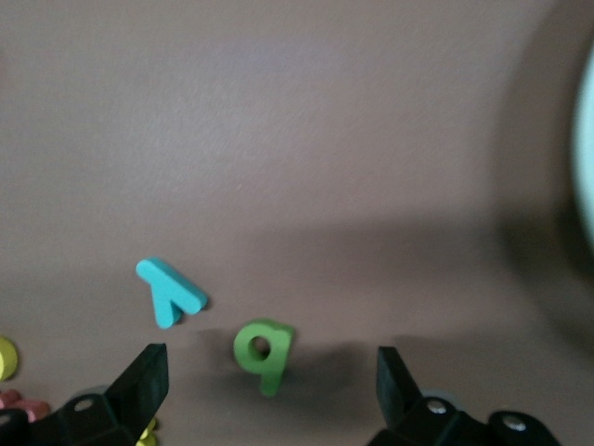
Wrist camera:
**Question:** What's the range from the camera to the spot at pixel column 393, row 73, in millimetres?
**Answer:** 150

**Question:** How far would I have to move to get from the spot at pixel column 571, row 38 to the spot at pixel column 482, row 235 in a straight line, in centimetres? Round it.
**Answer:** 8

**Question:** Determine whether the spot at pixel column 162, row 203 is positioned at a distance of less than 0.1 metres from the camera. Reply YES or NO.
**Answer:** NO.

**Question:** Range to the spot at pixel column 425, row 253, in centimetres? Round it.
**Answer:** 16

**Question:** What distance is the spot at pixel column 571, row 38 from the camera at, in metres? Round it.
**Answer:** 0.14

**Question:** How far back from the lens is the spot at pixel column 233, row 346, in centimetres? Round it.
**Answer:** 17

